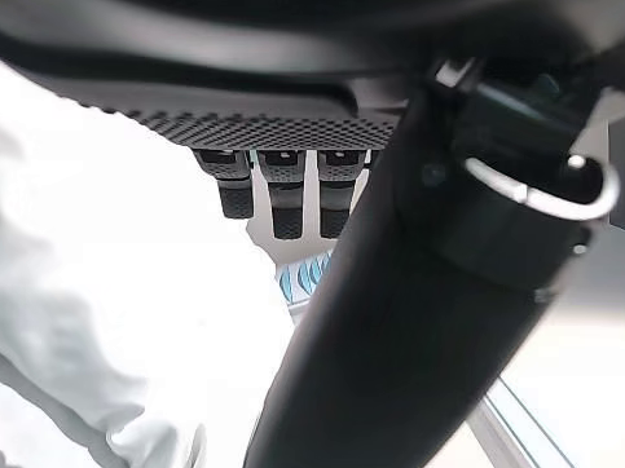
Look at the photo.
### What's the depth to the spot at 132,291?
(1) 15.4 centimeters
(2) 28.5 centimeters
(2)

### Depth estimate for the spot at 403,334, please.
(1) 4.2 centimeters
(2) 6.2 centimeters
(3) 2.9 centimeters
(2)

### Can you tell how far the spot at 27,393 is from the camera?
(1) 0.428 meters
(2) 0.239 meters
(2)

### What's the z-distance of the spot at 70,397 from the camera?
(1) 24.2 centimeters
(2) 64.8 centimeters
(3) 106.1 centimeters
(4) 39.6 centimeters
(1)

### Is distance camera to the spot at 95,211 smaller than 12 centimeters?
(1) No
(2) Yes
(1)

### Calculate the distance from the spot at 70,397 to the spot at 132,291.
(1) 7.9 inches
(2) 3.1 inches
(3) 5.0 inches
(2)

